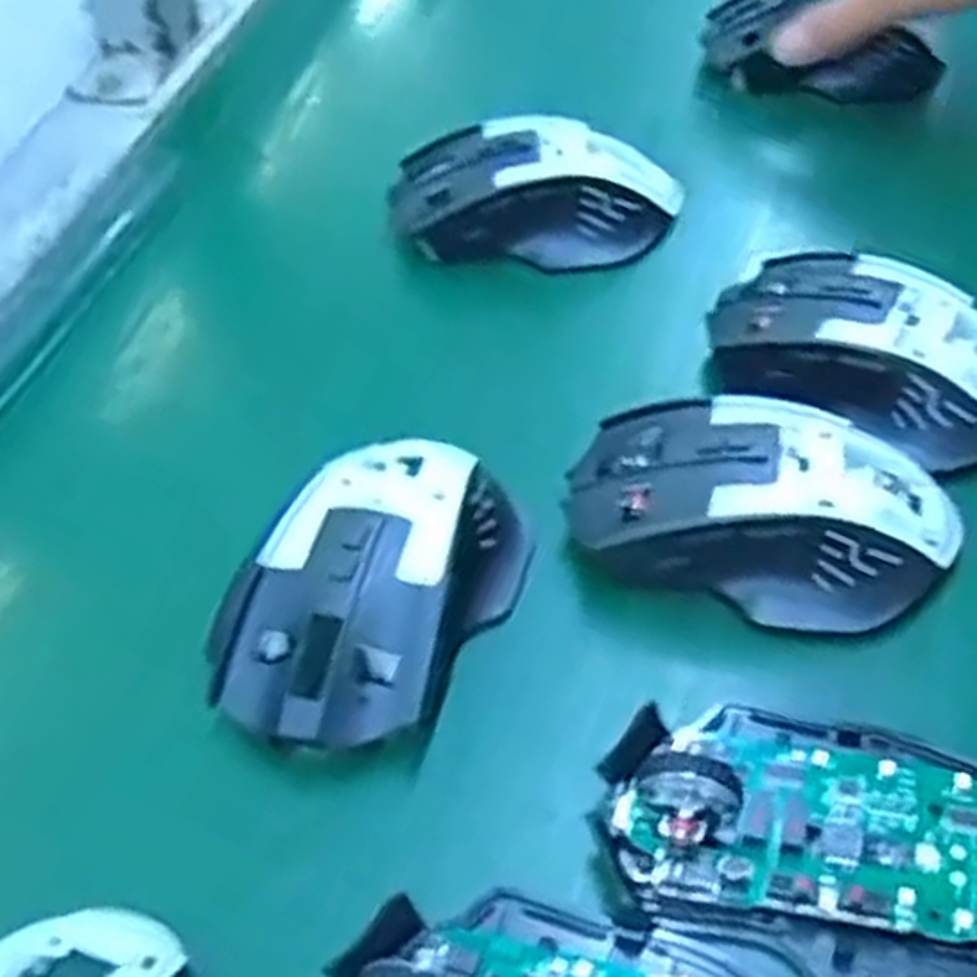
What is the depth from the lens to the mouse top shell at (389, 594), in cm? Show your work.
Edge pixels: (469, 453), (266, 740)
Physical size across the line of sight ≈ 10.2 cm
Size in the image = √((469 − 266)² + (740 − 453)²) = 352 px
Focal length ≈ 1240 px
Depth = focal length × physical size / size in the image = 1240 × 10.2 / 352 = 35.9 cm
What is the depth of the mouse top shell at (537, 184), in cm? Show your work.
Edge pixels: (388, 194), (685, 194)
Physical size across the line of sight ≈ 12.0 cm
Size in the image = 685 − 388 = 297 px
Depth = focal length × physical size / size in the image = 1240 × 12.0 / 297 = 50.1 cm
